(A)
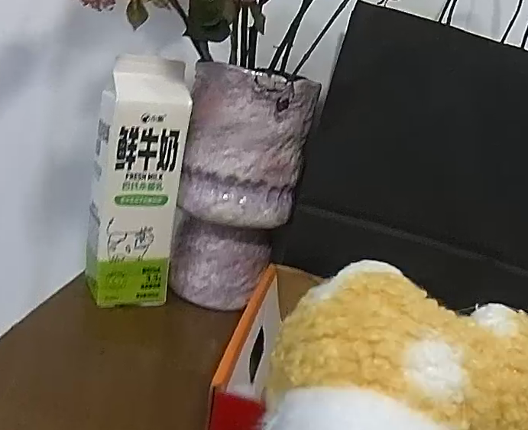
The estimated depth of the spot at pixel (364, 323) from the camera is 5 inches.
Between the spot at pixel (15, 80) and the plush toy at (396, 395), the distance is 28 inches.
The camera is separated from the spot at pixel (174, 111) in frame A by 20 inches.
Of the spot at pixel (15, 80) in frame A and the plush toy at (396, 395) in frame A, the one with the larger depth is the spot at pixel (15, 80) in frame A.
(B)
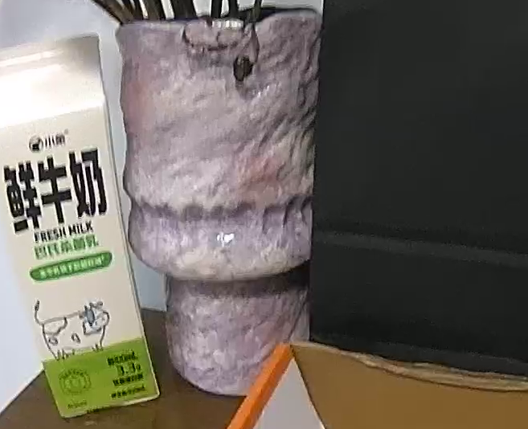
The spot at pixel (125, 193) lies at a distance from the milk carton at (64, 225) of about 2 inches.
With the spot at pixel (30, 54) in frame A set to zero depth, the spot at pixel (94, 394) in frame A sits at -11 inches.
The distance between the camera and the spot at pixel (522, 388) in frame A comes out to 6 inches.
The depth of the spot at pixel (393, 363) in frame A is 5 inches.
